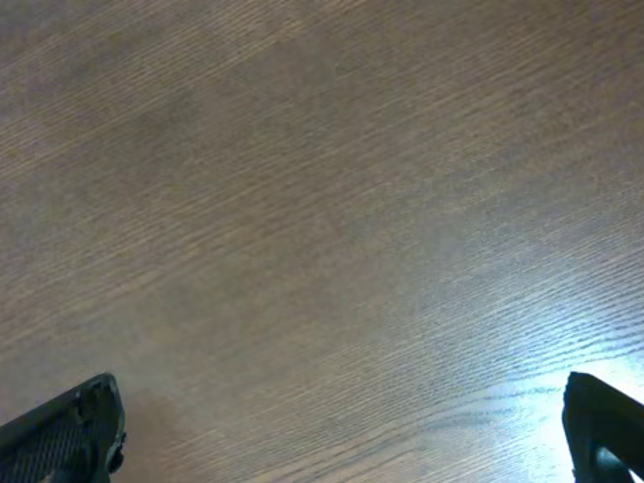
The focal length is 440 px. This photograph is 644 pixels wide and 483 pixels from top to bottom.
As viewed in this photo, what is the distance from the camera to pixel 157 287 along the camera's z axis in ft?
0.919

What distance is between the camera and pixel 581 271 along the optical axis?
0.884ft

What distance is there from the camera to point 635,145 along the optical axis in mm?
262

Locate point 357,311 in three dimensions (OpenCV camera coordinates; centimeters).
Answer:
(2.3, 4.5, 27.7)

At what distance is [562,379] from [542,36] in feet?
0.705

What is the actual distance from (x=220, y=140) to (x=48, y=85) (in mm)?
113

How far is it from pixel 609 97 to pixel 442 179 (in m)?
0.114

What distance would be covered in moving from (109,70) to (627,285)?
1.153 ft

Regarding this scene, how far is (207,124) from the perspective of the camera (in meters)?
0.271

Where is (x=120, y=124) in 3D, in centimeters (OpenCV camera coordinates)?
(-12.6, -7.3, 27.3)

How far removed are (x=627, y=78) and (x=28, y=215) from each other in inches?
15.10

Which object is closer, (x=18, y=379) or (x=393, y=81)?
(x=393, y=81)

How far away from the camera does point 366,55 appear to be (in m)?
0.264

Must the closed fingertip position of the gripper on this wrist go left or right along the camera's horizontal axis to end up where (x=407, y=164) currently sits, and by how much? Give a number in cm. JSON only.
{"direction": "right", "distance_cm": 5.1}

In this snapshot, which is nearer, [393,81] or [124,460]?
[393,81]

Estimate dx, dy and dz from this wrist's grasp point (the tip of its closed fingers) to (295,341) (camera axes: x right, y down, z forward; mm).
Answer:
(-19, 30, 185)

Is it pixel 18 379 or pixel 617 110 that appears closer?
pixel 617 110

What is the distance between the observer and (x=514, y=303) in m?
0.273

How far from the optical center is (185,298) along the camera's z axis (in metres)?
0.280

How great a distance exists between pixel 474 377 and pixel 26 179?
0.313m

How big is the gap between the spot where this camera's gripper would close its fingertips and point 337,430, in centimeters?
20.9

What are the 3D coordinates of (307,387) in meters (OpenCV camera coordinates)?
(-0.009, 0.094, 0.282)

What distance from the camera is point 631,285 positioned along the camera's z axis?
26.9cm

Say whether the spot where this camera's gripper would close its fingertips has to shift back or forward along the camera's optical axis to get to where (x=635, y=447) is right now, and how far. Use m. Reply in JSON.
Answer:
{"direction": "back", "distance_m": 0.024}

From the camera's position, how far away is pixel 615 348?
273 millimetres
